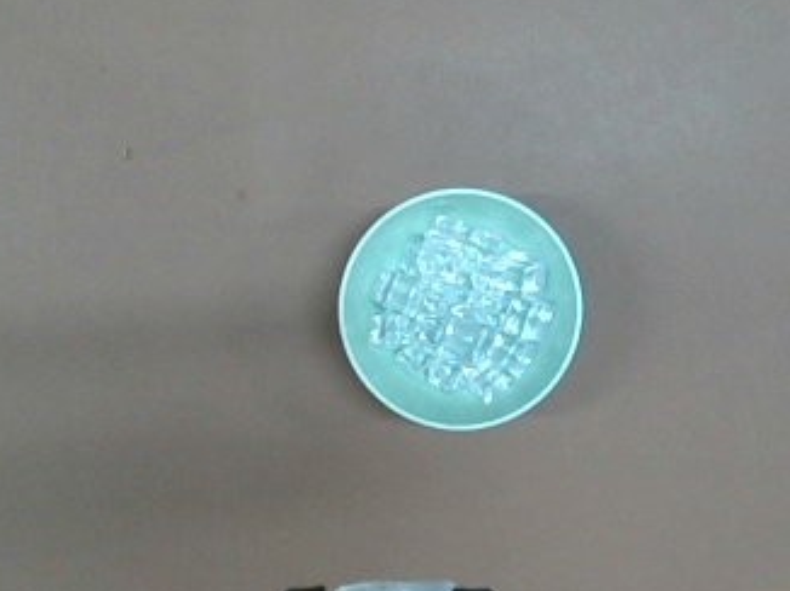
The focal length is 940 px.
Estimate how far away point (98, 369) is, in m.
0.574
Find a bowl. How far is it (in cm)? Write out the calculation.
Location: (459, 306)
Edges: (338, 310), (582, 310)
Span in the image = 582 - 338 = 244 px
Actual span: about 13.9 cm
Depth = focal length * actual span / span in the image = 940 * 13.9 / 244 = 53.5 cm
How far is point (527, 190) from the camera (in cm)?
56.4
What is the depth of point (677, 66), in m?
0.556
